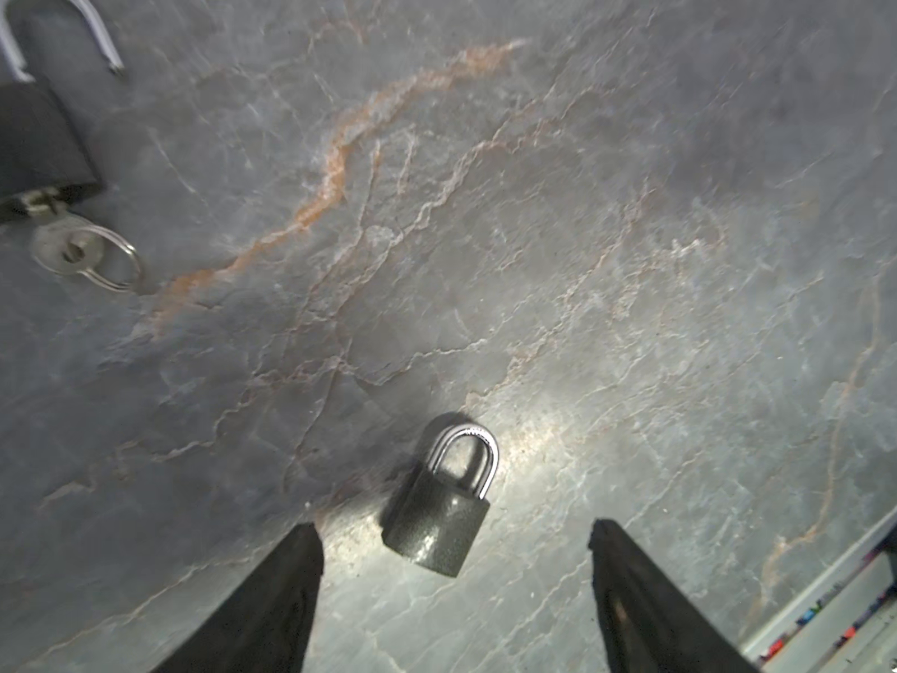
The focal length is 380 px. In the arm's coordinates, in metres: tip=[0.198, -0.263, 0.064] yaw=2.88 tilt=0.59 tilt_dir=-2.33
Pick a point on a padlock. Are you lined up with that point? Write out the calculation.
Padlock: pixel (437, 522)
Spot straight below the gripper: (407, 487)
Gap right in the picture ≈ 0.010 m
Gap up in the picture ≈ -0.011 m
Picture right, in the arm's axes = (cos(yaw), sin(yaw)) = (cos(2.88), sin(2.88)) = (-0.966, 0.259)
Picture up, in the arm's axes = (-sin(yaw), cos(yaw)) = (-0.259, -0.966)
Move = gap right * picture right + gap up * picture up = 0.010 * (-0.966, 0.259) + (-0.011) * (-0.259, -0.966) = (-0.007, 0.013) m
Goal = tip + move = (0.198, -0.263) + (-0.007, 0.013) = (0.191, -0.250) m
Distance to move = sqrt((-0.007)^2 + 0.013^2) = 0.015 m
Lined up (within 0.02 m)? 0.015 < 0.02, so yes
